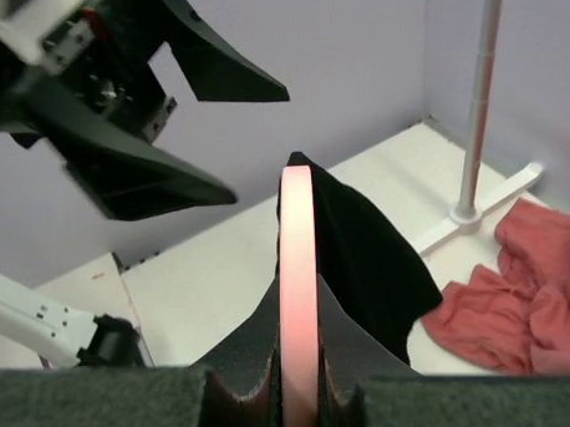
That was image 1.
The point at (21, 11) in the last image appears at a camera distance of 10 in.
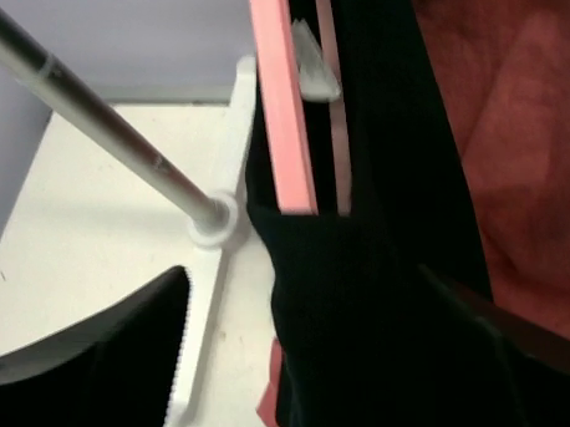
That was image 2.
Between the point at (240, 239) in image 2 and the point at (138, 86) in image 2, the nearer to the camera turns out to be the point at (240, 239) in image 2.
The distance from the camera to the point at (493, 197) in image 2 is 12 in.
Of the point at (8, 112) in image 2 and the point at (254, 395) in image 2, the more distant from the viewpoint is the point at (8, 112) in image 2.
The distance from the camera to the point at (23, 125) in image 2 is 25 in.
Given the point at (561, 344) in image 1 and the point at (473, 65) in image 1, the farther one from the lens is the point at (473, 65) in image 1.
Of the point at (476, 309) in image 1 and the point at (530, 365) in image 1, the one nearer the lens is the point at (530, 365) in image 1.
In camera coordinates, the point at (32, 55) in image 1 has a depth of 10 in.
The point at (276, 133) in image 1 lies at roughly 38 in from the camera.
